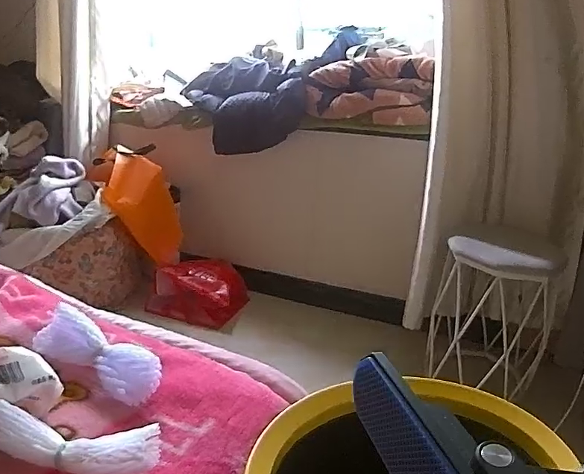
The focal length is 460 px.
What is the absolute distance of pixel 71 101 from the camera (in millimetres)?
1745

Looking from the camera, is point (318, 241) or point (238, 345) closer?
point (238, 345)

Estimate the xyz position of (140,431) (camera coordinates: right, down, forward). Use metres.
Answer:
(-0.103, 0.142, 0.298)

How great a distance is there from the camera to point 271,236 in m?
1.755

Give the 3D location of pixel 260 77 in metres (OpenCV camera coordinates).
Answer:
(-0.098, -0.591, 1.632)

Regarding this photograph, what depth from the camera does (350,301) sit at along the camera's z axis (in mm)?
1696

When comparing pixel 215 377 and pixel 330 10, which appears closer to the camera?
pixel 215 377

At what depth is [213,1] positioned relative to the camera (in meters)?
2.306

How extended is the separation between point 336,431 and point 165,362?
7.44 inches

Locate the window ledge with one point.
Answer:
(334, 127)

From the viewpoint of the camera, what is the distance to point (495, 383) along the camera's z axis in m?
1.192

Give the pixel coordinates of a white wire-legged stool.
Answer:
[501, 308]

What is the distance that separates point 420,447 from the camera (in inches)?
3.46

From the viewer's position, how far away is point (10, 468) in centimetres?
26.7

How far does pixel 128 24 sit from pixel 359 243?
5.107 ft

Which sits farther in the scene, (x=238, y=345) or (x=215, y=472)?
(x=238, y=345)

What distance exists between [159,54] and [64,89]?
69.4 cm

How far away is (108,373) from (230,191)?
1420 mm

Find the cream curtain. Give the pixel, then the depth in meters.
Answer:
(501, 39), 1.160 meters

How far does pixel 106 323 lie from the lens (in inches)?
19.88
